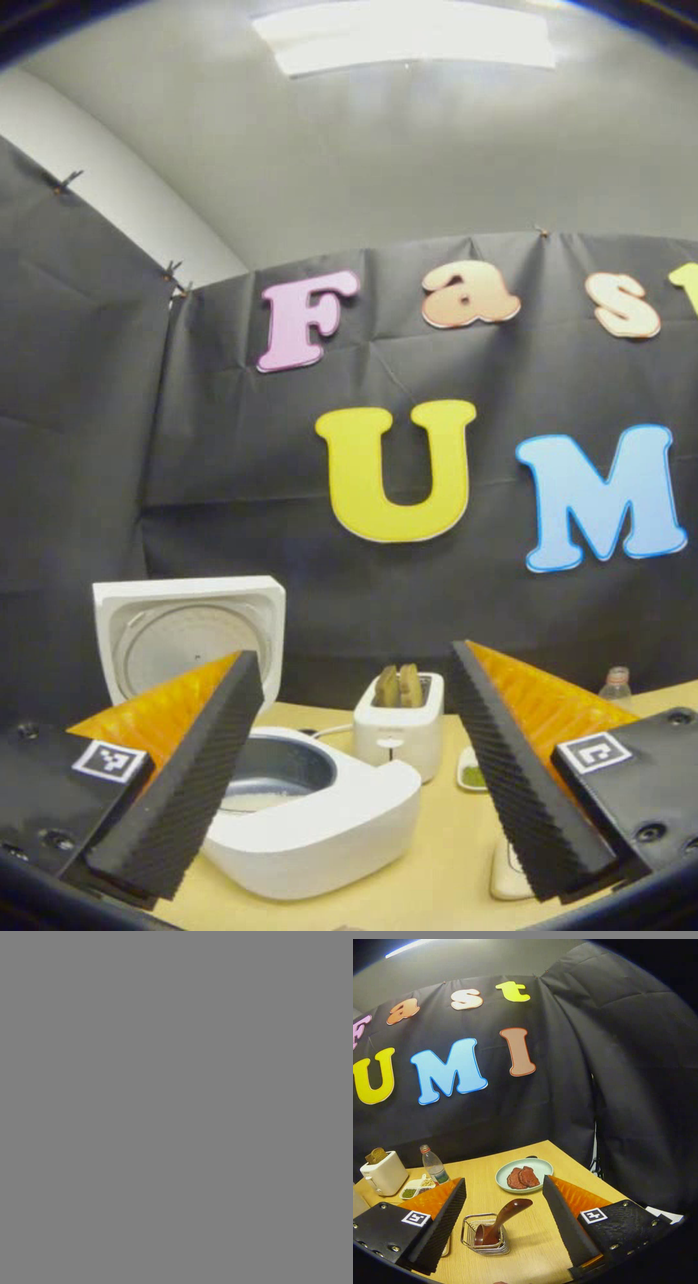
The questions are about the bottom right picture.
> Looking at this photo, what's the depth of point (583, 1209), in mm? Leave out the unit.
80
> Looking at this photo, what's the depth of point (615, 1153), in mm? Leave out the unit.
714
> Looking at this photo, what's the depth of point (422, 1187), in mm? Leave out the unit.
434
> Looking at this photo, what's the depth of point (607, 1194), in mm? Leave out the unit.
321
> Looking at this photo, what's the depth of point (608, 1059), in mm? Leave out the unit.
647
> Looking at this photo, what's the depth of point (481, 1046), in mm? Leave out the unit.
675
